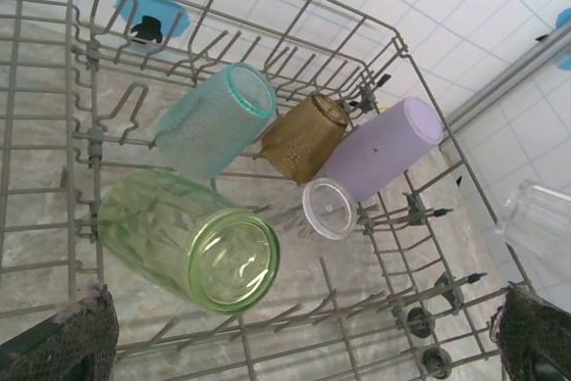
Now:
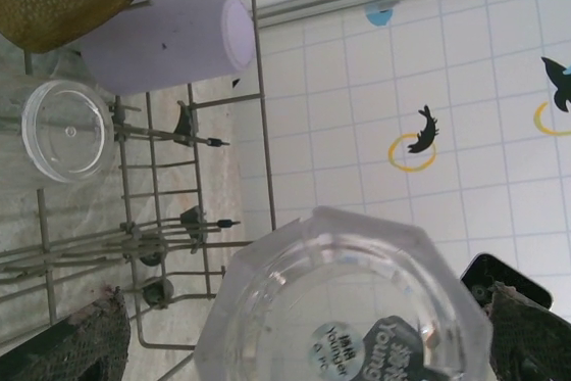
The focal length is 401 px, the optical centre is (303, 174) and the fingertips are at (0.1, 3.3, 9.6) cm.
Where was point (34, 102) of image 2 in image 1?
[306, 193]
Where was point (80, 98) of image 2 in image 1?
[330, 189]
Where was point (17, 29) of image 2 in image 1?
[291, 169]
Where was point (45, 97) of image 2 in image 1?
[311, 189]
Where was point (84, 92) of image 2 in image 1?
[331, 184]
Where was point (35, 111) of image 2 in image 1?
[307, 198]
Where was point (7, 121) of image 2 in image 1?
[296, 209]
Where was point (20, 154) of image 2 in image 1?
[306, 226]
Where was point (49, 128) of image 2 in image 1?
[317, 208]
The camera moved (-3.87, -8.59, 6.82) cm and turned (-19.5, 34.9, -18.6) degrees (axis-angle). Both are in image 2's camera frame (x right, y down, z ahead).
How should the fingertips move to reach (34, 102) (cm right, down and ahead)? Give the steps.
Same point in image 1: (306, 193)
Lens distortion: small
With the camera's turn undone = (306, 193) rotated by (19.5, -34.9, 18.6) degrees = (41, -9)
Disparity in y = -9 - 102 = -111 px
Pixels from centre = -9 - 174 = -183 px
Depth = (focal length · move down - pixels from centre · move ahead) / disparity = (401 · (-8.59) - (-183) · 6.82) / (-111) = (-3444.59 - (-1248.06)) / (-111) = -2196.53 / (-111) = 19.8 cm
Right of the camera ≈ -13.5 cm
Down from the camera ≈ -3.6 cm
From the fingertips = (right, down, depth) - fingertips = (-13.5, -3.6, 19.8) - (0.1, 3.3, 9.6) = (-13.6, -6.9, 10.2) cm
Between the fingers? no
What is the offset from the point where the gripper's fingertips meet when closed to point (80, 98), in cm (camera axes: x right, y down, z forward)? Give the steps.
Same point in image 1: (330, 189)
Lens distortion: small
With the camera's turn undone = (330, 189) rotated by (19.5, -34.9, 18.6) degrees = (77, 0)
Disparity in y = 0 - 98 = -98 px
Pixels from centre = 0 - 174 = -174 px
Depth = (focal length · move down - pixels from centre · move ahead) / disparity = (401 · (-8.59) - (-174) · 6.82) / (-98) = (-3444.59 - (-1186.68)) / (-98) = -2257.91 / (-98) = 23.0 cm
Right of the camera ≈ -13.0 cm
Down from the camera ≈ -4.4 cm
From the fingertips = (right, down, depth) - fingertips = (-13.0, -4.4, 23.0) - (0.1, 3.3, 9.6) = (-13.1, -7.7, 13.4) cm
Between the fingers? no
